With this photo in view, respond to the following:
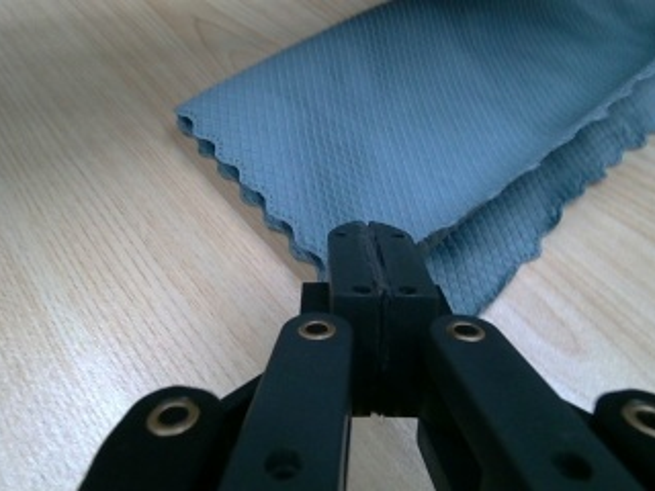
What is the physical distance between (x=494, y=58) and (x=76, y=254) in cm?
17.4

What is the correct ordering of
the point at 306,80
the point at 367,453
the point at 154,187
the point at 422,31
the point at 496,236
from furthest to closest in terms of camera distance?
the point at 422,31 → the point at 306,80 → the point at 154,187 → the point at 496,236 → the point at 367,453

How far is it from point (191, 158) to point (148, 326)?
6.3cm

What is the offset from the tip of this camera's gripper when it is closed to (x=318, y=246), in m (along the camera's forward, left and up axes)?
(0.009, 0.012, 0.006)

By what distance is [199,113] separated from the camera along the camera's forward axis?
0.515ft

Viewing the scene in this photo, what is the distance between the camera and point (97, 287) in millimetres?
127

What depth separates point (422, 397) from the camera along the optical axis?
7.6 centimetres

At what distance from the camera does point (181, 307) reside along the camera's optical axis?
0.124m

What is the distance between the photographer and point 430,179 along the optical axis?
0.144 m

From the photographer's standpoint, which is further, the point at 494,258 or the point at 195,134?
the point at 195,134

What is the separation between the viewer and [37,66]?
183mm

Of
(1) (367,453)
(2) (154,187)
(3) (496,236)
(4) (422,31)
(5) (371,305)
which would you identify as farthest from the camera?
(4) (422,31)

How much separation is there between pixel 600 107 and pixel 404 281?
0.448 ft

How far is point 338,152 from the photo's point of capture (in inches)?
5.81

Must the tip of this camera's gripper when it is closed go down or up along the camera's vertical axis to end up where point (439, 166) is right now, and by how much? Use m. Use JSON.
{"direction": "up", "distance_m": 0.033}

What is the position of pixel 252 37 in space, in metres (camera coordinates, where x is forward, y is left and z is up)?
(0.195, 0.033, 0.092)

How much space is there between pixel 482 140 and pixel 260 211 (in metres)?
0.084

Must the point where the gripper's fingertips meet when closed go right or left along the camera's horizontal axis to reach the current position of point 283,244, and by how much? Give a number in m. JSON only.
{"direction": "left", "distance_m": 0.022}

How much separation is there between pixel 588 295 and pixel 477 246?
0.037 metres

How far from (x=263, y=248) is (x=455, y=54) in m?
0.120

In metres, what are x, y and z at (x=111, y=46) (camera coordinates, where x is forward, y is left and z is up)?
(0.191, 0.093, 0.086)

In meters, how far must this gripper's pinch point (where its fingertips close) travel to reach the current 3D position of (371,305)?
0.036

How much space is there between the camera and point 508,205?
138mm

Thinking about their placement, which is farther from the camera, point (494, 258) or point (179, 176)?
point (179, 176)

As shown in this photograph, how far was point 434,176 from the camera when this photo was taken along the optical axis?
145 mm

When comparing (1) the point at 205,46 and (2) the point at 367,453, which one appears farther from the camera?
(1) the point at 205,46

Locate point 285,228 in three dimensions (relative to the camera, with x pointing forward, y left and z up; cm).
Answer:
(13.1, 1.2, 0.5)
